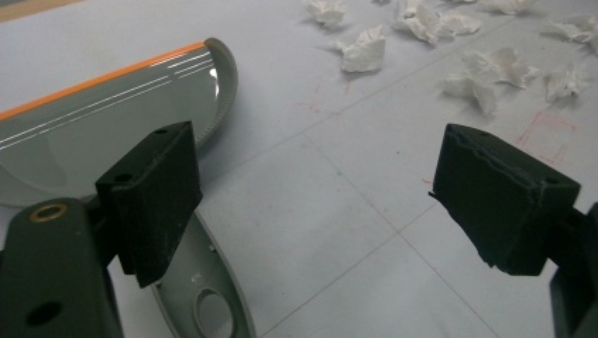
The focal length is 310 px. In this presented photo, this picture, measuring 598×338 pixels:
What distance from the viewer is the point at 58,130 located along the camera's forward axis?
21.2 centimetres

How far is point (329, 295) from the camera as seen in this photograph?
147 mm

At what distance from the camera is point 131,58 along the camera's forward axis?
0.265m

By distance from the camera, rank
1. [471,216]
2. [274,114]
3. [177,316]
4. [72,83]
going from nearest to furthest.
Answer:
[471,216] < [177,316] < [274,114] < [72,83]

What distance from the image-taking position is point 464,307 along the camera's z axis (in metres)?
0.143

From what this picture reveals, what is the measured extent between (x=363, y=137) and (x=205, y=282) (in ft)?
0.444

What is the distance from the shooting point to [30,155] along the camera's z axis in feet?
0.649

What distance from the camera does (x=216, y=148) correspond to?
203mm

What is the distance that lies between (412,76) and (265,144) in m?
0.134

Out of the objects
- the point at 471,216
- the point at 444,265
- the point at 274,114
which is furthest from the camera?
the point at 274,114

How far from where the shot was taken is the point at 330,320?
0.140 m

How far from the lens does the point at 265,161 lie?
0.646ft

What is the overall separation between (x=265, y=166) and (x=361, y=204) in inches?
2.51

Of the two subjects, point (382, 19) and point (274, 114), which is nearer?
point (274, 114)

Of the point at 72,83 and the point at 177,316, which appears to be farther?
the point at 72,83

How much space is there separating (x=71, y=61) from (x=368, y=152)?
26.5cm

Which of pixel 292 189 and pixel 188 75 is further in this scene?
pixel 188 75

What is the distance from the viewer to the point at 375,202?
7.02 inches

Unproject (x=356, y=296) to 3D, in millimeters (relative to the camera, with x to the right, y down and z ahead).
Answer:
(28, 62, 147)

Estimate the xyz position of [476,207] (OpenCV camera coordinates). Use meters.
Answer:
(0.049, 0.011, 0.084)

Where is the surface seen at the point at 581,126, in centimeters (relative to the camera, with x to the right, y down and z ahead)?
(19.8, -3.0, 21.1)

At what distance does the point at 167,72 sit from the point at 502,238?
252 mm
